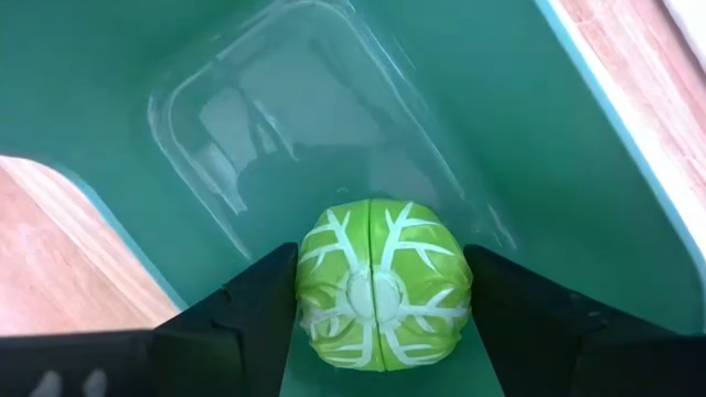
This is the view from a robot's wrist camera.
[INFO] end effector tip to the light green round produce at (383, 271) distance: 2.2cm.
